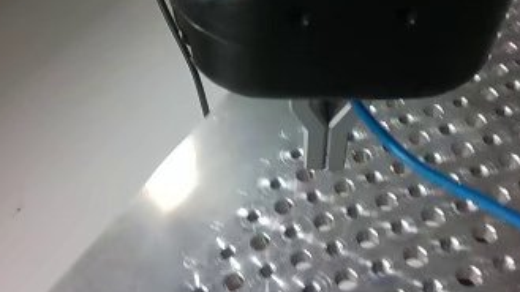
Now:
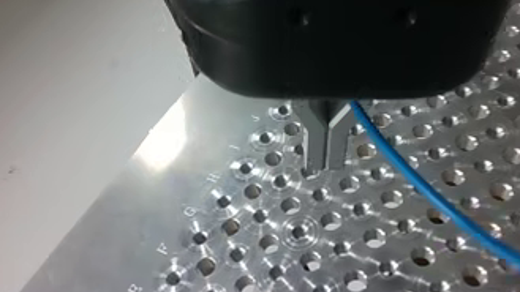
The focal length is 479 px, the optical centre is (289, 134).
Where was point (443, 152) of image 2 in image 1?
[471, 204]
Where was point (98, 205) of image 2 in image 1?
[92, 253]
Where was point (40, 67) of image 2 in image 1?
[54, 105]
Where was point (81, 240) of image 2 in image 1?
[70, 291]
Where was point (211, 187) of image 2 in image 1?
[215, 235]
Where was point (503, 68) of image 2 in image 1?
out of view
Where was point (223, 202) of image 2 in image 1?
[228, 253]
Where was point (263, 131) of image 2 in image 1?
[273, 176]
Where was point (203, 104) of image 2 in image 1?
[210, 145]
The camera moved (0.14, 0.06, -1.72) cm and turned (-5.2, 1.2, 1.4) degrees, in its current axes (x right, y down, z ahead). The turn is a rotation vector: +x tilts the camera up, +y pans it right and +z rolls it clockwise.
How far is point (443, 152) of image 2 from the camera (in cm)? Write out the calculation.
Same point in image 1: (471, 204)
Lens distortion: small
With the camera's turn undone = (471, 204) rotated by (5.2, -1.2, -1.4) degrees = (459, 155)
Shift in x = 459 - 443 = 16 px
Pixels from centre = 459 - 289 = 170 px
Depth = (focal length * move right - pixels from centre * move ahead) / shift = (479 * 0.14 - 170 * (-1.72)) / 16 = (67.06 - (-292.4)) / 16 = 359.46 / 16 = 22.5 cm
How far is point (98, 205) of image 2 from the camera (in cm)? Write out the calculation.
Same point in image 1: (92, 253)
Lens distortion: small
With the camera's turn undone = (92, 253) rotated by (5.2, -1.2, -1.4) degrees = (86, 213)
Shift in x = 86 - 98 = -12 px
Pixels from centre = 86 - 289 = -203 px
Depth = (focal length * move right - pixels from centre * move ahead) / shift = (479 * 0.14 - (-203) * (-1.72)) / (-12) = (67.06 - 349.16) / (-12) = -282.1 / (-12) = 23.5 cm
